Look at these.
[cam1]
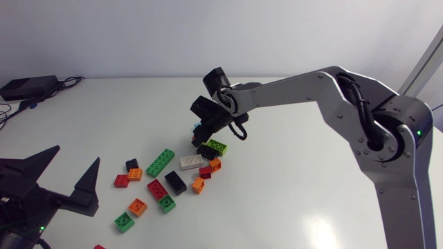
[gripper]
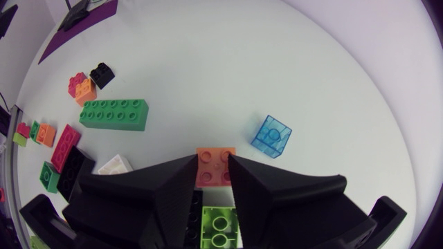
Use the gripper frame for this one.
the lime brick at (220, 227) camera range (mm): 108
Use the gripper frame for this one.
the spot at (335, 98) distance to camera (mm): 207
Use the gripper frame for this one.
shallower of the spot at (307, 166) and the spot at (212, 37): spot at (307, 166)
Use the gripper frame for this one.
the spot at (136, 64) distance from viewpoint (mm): 215
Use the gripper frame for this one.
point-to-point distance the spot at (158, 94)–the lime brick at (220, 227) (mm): 164
